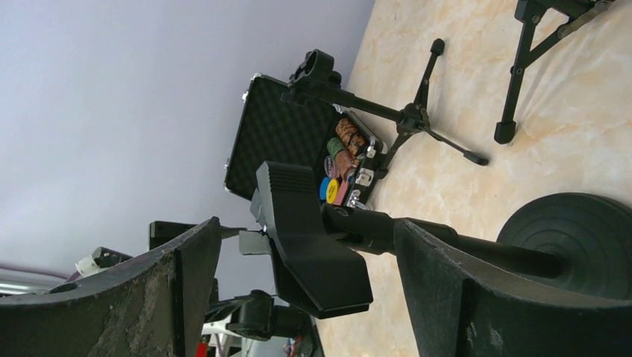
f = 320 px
Prompt: Point x=376, y=79: less than 50 inches from camera? (yes/no)
Response: Yes.

Prompt: Camera-wise, point x=19, y=122 or point x=492, y=259, which is closer?
Response: Point x=492, y=259.

Prompt: What's the depth of point x=327, y=191 in this frame?
Response: 26.7 inches.

